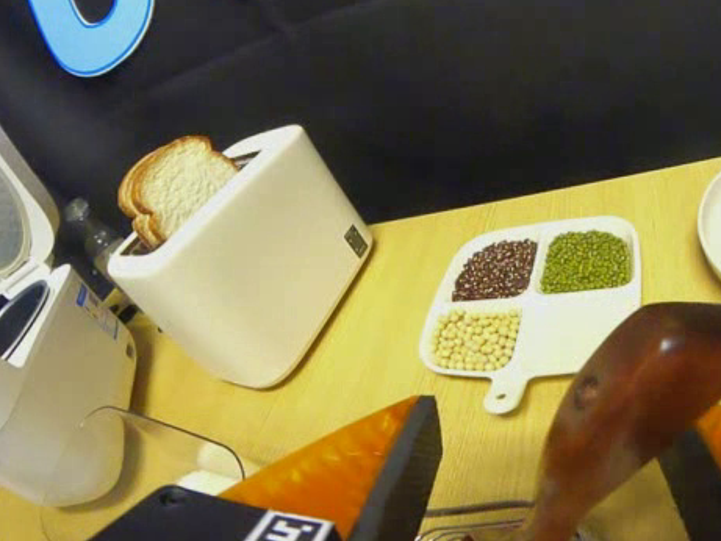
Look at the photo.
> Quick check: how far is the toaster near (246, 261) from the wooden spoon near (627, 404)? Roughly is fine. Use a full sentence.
Taking depth into account, the toaster near (246, 261) and the wooden spoon near (627, 404) are 0.35 metres apart.
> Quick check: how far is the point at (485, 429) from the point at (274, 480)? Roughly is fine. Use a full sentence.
Taking depth into account, the point at (485, 429) and the point at (274, 480) are 0.21 metres apart.
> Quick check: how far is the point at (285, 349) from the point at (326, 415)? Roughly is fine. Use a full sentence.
Taking depth into account, the point at (285, 349) and the point at (326, 415) are 0.08 metres apart.
